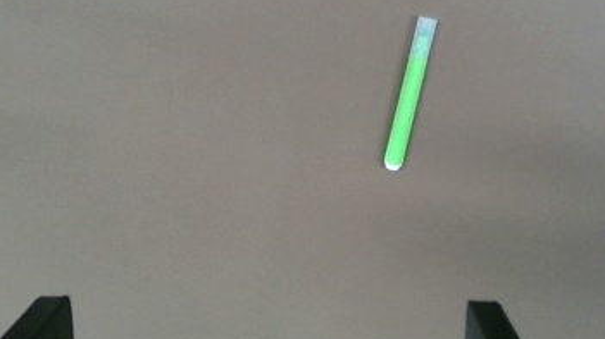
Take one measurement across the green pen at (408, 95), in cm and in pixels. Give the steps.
Actual span: about 13.2 cm
Edges: (391, 170), (428, 17)
Span in the image = sqrt((428 - 391)^2 + (170 - 17)^2) = 157 px
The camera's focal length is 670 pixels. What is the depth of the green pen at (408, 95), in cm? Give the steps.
Depth = focal length * actual span / span in the image = 670 * 13.2 / 157 = 56.3 cm
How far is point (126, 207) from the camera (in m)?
0.59
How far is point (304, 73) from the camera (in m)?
0.56
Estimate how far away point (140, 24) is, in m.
0.56
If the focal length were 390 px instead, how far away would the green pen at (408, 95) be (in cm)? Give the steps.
Depth = focal length * actual span / span in the image = 390 * 13.2 / 157 = 32.8 cm
